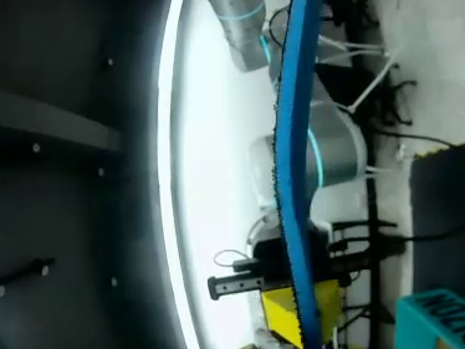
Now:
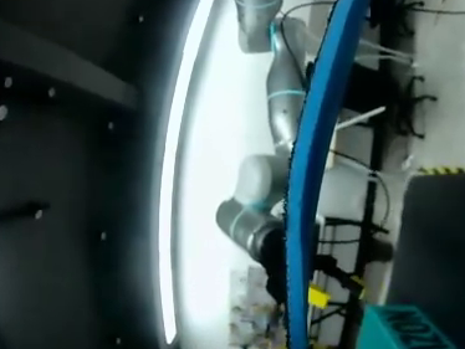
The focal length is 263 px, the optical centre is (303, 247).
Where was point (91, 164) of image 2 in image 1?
[88, 214]
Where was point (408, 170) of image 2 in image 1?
[403, 159]
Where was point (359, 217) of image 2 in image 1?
[365, 217]
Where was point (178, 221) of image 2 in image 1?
[186, 255]
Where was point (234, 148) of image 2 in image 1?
[227, 172]
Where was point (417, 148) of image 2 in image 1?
[407, 135]
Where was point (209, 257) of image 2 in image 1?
hidden
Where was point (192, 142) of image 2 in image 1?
[184, 174]
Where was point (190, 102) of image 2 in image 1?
[175, 135]
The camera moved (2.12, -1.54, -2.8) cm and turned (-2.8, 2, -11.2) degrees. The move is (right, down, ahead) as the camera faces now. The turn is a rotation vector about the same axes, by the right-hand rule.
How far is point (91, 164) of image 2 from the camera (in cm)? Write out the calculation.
Same point in image 1: (88, 214)
Lens distortion: too large to triangulate
Depth by eye ≈ 206.8 cm
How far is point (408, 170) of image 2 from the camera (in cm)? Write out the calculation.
Same point in image 1: (403, 159)
Lens distortion: too large to triangulate
Depth by eye ≈ 228.5 cm
